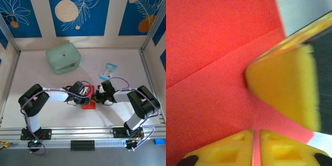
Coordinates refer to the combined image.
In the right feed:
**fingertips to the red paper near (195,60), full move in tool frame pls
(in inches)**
left: 1.1 in; up: 1.8 in; back: 0.1 in

